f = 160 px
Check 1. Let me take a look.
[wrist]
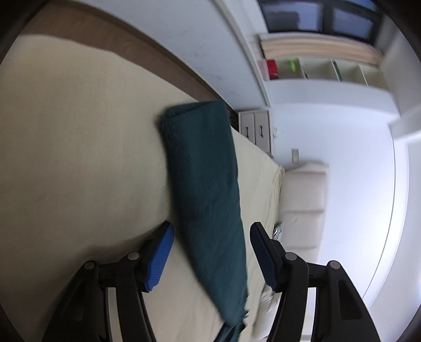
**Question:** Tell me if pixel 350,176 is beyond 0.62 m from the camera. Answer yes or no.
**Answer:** yes

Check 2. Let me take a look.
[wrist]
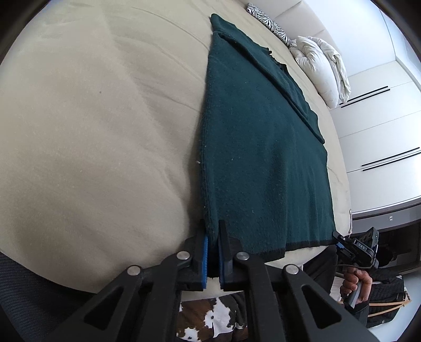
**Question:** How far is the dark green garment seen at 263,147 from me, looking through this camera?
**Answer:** I'd say 0.17 m.

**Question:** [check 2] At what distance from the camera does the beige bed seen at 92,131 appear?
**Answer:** The camera is 0.07 m from the beige bed seen at 92,131.

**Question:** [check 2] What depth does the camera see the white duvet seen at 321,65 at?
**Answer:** It's 0.71 m away.

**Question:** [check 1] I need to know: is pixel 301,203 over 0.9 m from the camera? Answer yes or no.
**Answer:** yes

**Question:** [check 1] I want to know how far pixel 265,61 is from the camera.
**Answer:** Pixel 265,61 sits about 1.36 m away.

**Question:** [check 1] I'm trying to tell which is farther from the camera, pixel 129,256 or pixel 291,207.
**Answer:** I'd go with pixel 291,207.

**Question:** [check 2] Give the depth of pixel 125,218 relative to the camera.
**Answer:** Depth: 0.08 m.

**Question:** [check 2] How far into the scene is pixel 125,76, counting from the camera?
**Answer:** Roughly 0.09 m from the viewpoint.

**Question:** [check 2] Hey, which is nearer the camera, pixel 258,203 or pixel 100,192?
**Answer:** Pixel 100,192 sits closer.

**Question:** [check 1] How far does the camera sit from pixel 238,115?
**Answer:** 1.49 m, roughly.

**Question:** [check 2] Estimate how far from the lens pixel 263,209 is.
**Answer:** It's roughly 0.15 m from the lens.

